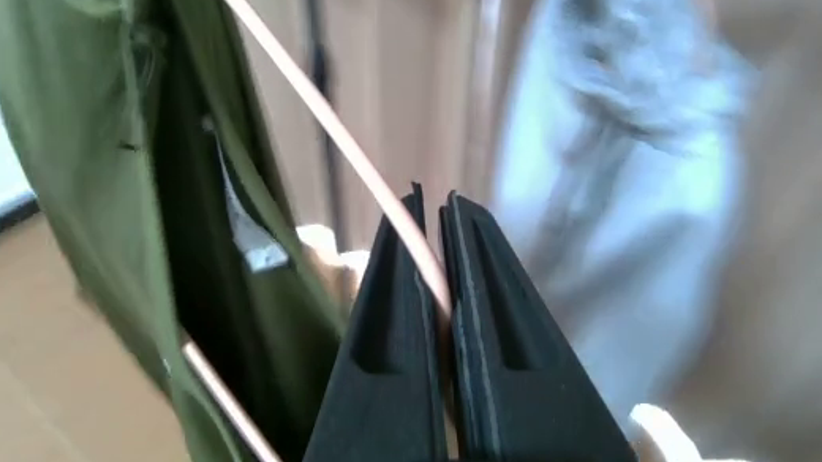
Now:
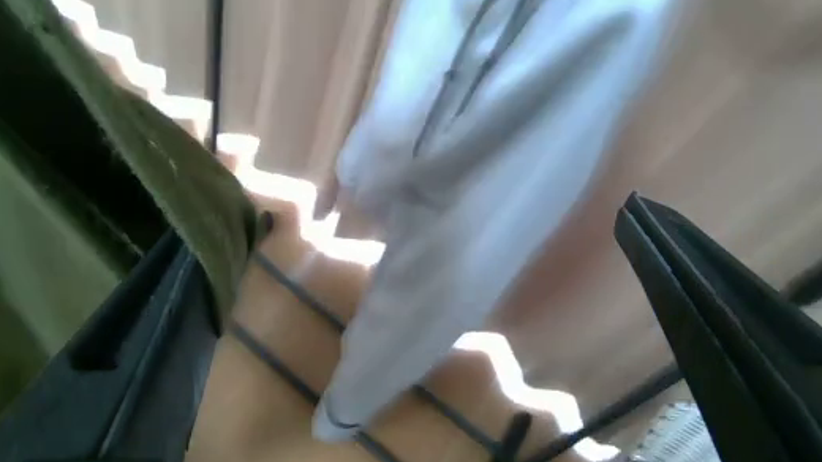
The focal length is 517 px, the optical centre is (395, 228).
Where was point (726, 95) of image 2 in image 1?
out of view
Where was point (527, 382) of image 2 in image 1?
[703, 455]
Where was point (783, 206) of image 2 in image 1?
out of view
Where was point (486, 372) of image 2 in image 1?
[652, 450]
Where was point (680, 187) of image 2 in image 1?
[816, 236]
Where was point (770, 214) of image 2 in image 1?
out of view
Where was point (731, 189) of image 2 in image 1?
out of view
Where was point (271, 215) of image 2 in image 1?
hidden
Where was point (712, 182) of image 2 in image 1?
out of view
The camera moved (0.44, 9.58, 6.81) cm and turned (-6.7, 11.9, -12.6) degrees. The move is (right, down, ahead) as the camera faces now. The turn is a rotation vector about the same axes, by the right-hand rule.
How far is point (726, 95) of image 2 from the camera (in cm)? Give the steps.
In image 1: out of view, so can't triangulate
Depth by eye ≈ 67.3 cm
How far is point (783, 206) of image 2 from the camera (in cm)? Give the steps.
In image 1: out of view, so can't triangulate
Depth by eye ≈ 72.1 cm
